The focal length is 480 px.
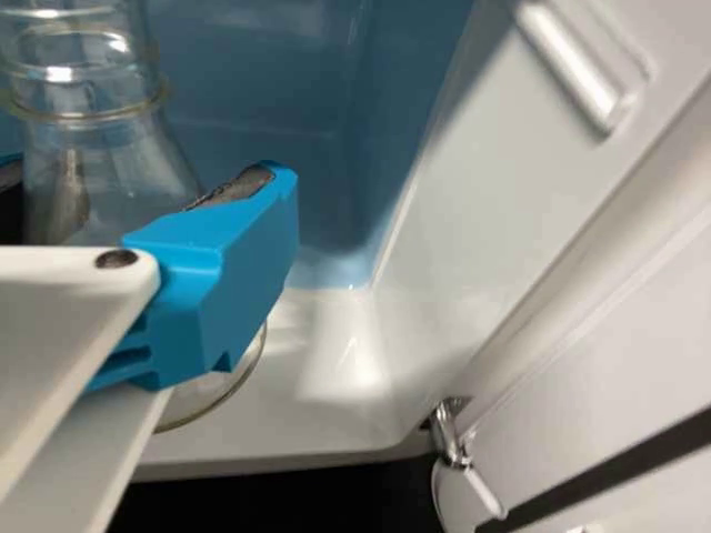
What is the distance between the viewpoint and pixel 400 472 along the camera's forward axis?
0.750ft

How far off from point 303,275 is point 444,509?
0.417ft

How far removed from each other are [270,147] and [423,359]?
189 millimetres

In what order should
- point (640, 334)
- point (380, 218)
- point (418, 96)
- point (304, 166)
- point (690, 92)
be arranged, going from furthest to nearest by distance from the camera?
1. point (304, 166)
2. point (380, 218)
3. point (418, 96)
4. point (640, 334)
5. point (690, 92)

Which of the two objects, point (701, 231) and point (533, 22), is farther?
point (533, 22)

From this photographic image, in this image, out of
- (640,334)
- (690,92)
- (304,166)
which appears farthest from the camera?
(304,166)

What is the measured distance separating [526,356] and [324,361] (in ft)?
0.36

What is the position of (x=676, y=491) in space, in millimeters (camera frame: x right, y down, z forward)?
(76, 53, 115)

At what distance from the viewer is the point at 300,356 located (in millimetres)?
228

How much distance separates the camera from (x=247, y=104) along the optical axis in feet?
1.00

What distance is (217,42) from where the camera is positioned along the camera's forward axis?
27.3cm

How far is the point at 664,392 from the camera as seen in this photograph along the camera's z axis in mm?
105

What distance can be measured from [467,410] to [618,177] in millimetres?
106

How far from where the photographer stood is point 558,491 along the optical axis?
0.468ft

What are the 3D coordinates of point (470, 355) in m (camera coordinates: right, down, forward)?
(0.036, 0.027, 0.148)

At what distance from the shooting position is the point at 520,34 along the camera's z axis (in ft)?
0.40

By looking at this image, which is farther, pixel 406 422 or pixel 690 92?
pixel 406 422

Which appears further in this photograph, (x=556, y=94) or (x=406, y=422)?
(x=406, y=422)

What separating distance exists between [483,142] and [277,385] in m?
0.14

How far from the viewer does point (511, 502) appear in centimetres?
16.3

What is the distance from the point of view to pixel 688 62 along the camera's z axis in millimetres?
78

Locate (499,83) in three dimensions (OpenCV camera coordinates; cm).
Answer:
(4.1, -5.0, 13.3)
